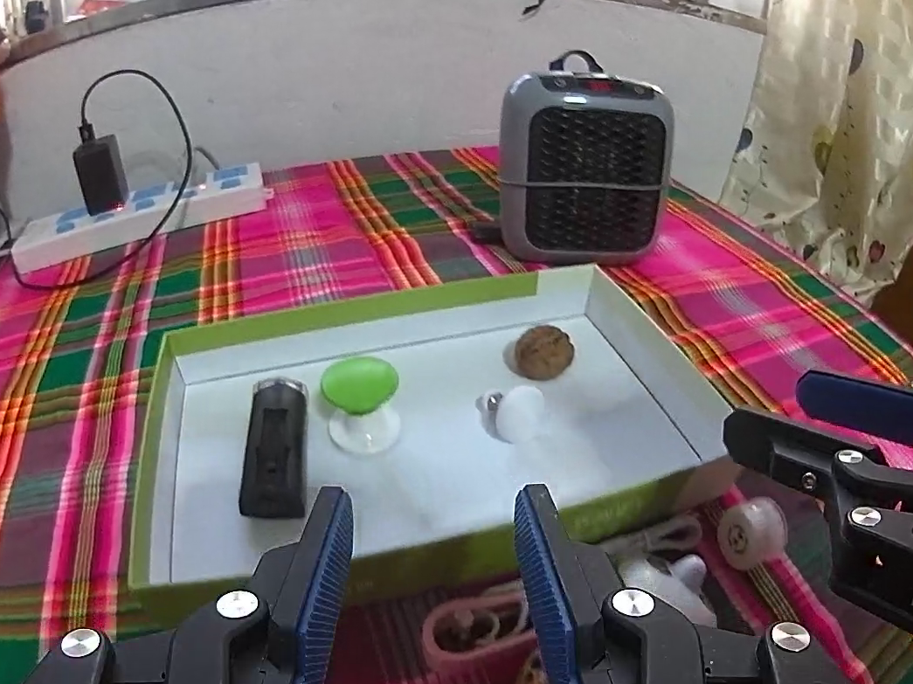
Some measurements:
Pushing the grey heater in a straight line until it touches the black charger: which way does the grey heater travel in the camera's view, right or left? Left
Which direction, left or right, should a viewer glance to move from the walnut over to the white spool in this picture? Right
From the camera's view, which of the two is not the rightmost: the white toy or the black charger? The black charger
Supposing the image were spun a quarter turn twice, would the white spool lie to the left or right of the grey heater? Left
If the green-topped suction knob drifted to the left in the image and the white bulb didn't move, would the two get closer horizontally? No
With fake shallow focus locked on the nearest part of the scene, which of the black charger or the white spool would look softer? The black charger
